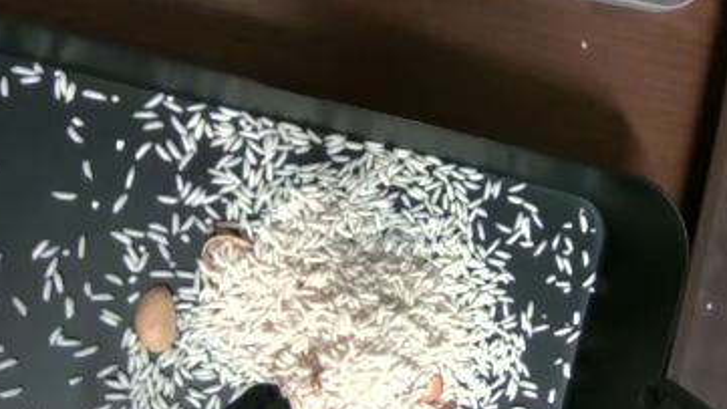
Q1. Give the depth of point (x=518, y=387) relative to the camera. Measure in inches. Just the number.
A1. 9.3

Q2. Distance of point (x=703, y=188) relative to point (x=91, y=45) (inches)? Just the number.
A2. 8.5

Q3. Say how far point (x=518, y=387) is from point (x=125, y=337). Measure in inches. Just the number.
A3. 5.3

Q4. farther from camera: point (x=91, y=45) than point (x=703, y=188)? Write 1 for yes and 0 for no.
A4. 0

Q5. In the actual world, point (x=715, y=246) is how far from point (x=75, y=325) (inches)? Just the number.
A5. 8.9

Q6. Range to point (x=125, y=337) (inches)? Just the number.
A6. 8.7

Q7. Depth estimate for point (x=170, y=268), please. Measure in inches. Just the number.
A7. 8.7

